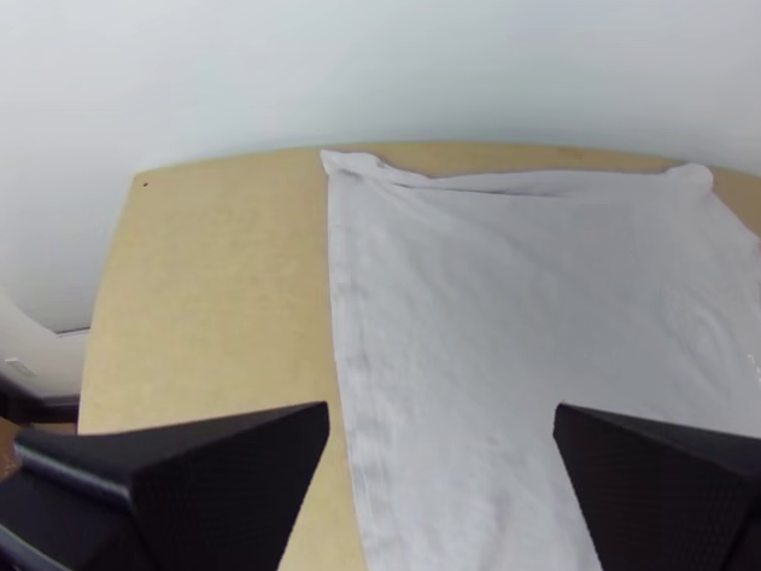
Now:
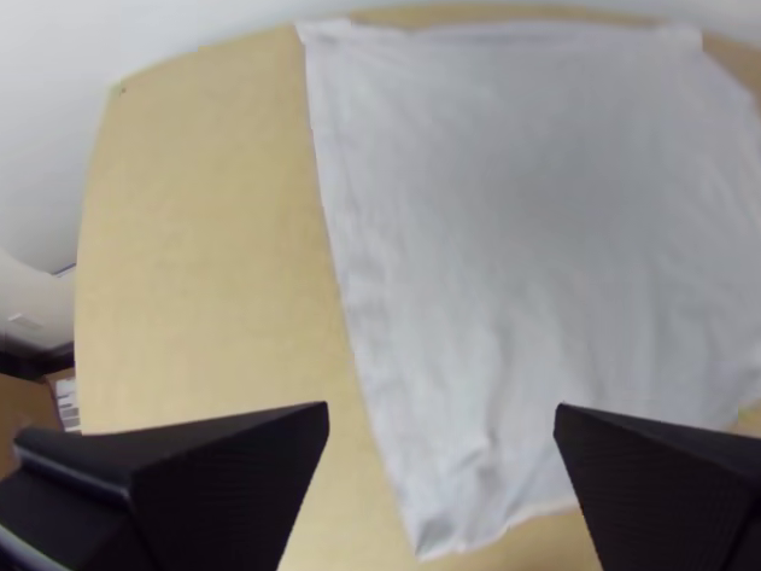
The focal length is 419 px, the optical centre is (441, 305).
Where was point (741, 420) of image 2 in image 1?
out of view
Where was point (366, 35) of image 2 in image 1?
[388, 174]
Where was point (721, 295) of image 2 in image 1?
hidden
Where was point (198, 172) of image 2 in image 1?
[213, 299]
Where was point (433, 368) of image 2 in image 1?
[431, 531]
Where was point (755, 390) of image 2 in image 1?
hidden
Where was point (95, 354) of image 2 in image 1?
hidden
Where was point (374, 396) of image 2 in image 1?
[373, 551]
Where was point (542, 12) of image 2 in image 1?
[560, 157]
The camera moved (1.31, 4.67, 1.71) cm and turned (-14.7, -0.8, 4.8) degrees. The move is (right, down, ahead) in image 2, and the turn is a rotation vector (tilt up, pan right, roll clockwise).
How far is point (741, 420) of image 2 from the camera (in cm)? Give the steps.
Same point in image 1: out of view, so can't triangulate
Depth ≈ 30.9 cm
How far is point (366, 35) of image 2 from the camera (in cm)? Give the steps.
Same point in image 1: (388, 174)
Lens distortion: too large to triangulate
Depth ≈ 39.7 cm
